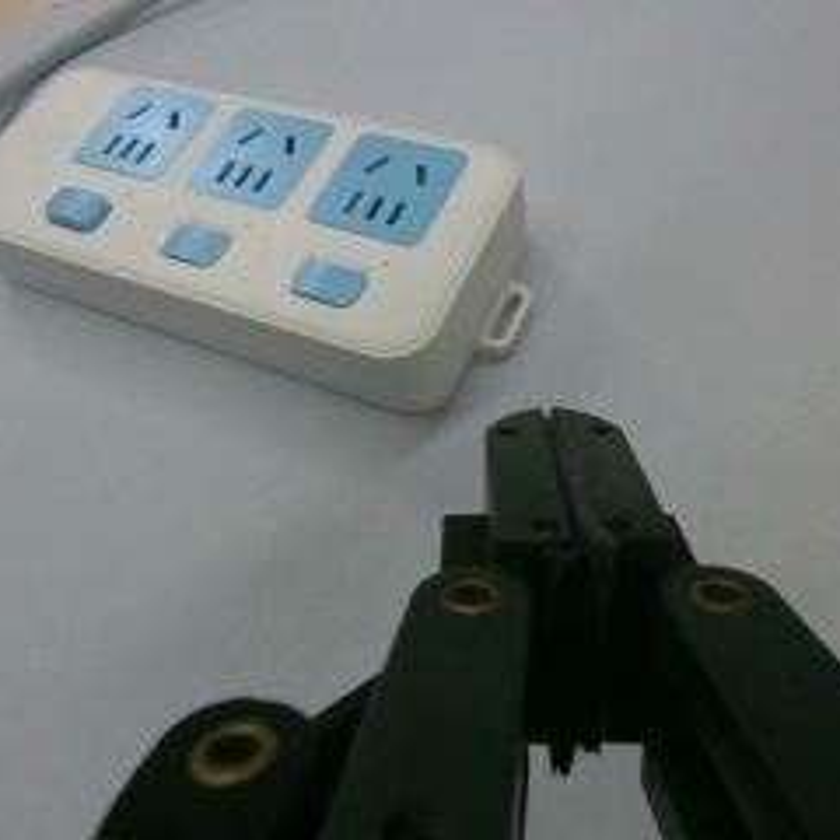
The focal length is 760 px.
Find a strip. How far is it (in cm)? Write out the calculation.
Pixel: (253, 211)
Opposite edges: (207, 344), (286, 105)
Apparent size = sqrt((286 - 207)^2 + (344 - 105)^2) = 252 px
Actual size: about 7.4 cm
Distance = focal length * actual size / apparent size = 760 * 7.4 / 252 = 22.3 cm
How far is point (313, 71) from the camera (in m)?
0.276
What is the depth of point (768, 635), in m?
0.066
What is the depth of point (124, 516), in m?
0.199
